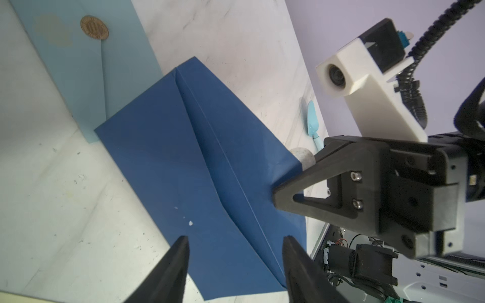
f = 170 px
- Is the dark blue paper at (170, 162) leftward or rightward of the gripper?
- left
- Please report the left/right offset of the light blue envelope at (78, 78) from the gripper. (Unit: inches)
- left: 6.8 in
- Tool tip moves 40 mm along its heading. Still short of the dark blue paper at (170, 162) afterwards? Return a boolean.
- true
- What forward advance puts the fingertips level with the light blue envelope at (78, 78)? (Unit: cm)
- 13.3 cm
